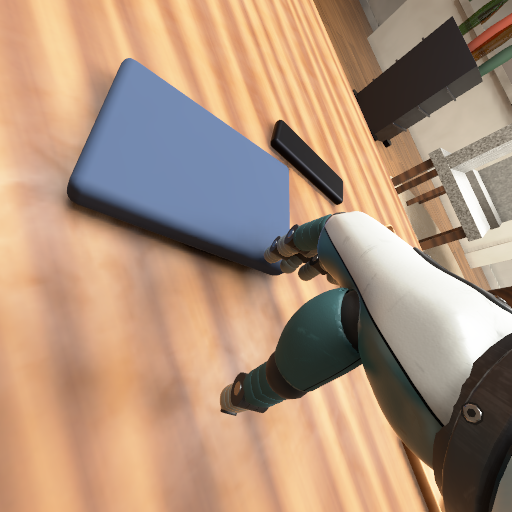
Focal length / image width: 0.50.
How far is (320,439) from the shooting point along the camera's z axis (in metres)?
0.239

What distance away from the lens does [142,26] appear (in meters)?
0.259

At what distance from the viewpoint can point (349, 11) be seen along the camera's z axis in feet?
10.732

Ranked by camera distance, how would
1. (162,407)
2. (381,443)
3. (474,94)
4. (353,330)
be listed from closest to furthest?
(353,330) → (162,407) → (381,443) → (474,94)

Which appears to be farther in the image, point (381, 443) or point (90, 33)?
point (381, 443)

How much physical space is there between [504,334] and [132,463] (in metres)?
0.179

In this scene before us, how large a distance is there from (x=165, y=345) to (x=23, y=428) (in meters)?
0.075

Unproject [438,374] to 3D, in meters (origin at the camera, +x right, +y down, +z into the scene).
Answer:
(0.042, 0.027, 0.062)

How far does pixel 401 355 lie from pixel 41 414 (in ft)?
0.534

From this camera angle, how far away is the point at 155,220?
17.9 centimetres

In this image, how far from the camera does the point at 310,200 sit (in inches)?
14.07

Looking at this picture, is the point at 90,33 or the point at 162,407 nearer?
the point at 162,407

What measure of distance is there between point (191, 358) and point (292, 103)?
394 mm

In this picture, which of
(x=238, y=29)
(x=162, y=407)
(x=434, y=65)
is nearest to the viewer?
(x=162, y=407)

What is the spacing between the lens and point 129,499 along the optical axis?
14.2 centimetres

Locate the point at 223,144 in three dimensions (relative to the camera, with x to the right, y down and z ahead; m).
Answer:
(-0.029, -0.100, 0.240)

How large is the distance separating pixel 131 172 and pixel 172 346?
0.118m

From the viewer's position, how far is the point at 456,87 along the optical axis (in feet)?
6.111

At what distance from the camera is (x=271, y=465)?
201 millimetres

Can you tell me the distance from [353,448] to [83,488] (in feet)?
0.765

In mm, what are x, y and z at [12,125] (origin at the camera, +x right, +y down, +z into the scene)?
(-146, -78, 162)

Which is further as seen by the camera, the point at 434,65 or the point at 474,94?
the point at 474,94

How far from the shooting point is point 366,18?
153.44 inches
